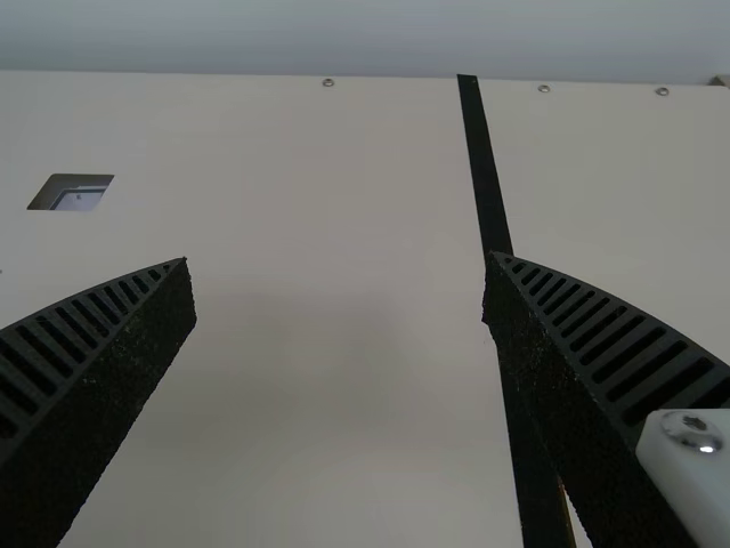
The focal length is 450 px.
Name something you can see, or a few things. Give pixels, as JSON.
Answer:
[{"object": "scanner window", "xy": [79, 194]}]

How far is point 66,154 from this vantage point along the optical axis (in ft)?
1.476

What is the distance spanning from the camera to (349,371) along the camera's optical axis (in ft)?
0.976

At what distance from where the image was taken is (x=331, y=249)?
0.366m

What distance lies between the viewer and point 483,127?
47.0cm

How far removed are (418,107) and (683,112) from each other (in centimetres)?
29.4

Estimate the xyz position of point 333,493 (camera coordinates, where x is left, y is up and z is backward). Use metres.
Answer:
(0.018, -0.124, -0.251)

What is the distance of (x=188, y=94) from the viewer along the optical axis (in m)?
0.520

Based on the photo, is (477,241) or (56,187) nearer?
(477,241)

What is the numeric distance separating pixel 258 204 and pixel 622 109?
1.343ft

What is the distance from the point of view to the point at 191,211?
15.54 inches

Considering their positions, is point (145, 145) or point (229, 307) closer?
point (229, 307)

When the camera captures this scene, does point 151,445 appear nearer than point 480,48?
Yes

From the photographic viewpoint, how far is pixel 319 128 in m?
0.472

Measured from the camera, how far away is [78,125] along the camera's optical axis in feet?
1.587

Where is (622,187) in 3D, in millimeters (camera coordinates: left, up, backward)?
(-238, 79, -412)

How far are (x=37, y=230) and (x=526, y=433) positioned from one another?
0.420 meters

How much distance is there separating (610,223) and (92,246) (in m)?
0.439
